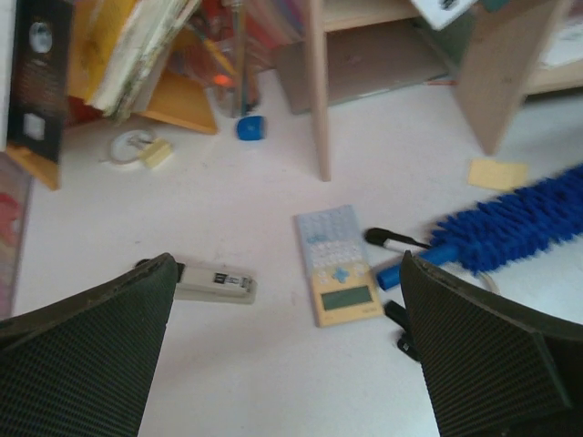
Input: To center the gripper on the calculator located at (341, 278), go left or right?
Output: Right
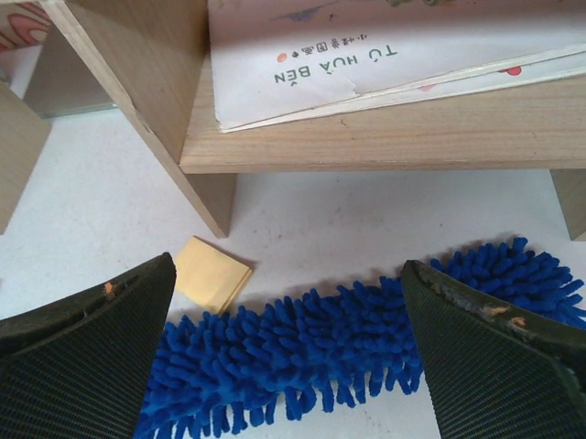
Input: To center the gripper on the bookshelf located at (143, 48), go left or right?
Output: Left
